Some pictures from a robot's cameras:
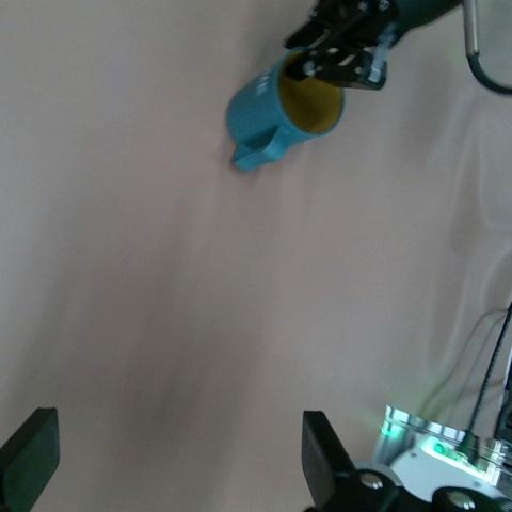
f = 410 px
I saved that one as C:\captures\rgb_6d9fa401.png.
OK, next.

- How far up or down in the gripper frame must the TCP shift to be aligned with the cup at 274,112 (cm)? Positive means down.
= -17.6
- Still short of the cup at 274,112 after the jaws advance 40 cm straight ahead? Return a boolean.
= False
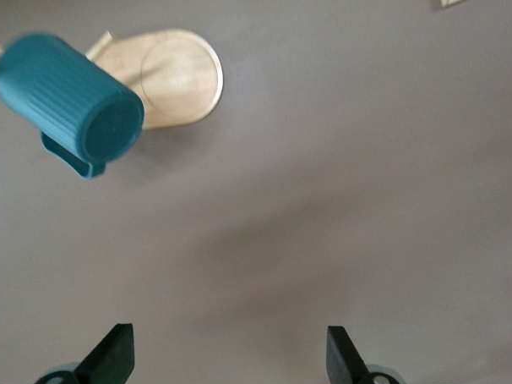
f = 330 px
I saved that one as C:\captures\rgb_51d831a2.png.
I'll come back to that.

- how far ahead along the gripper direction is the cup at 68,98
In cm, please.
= 12.4
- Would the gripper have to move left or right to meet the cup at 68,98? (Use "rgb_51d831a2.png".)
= left
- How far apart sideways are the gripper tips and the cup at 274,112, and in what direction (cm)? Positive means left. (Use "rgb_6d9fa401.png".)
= -7.0
